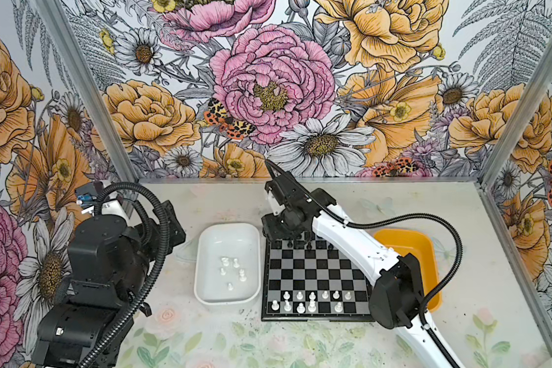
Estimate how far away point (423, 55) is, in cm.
97.2
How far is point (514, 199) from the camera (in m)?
1.14
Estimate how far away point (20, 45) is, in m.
0.78
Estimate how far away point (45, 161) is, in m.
0.85
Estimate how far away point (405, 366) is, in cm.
85.9
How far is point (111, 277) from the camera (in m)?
0.44
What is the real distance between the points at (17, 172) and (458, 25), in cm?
105.3
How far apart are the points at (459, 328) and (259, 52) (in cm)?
85.8
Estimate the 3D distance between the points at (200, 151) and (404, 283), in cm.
78.9
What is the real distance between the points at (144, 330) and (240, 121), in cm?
63.1
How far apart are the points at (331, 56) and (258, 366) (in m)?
0.79
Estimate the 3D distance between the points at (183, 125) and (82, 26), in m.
0.34
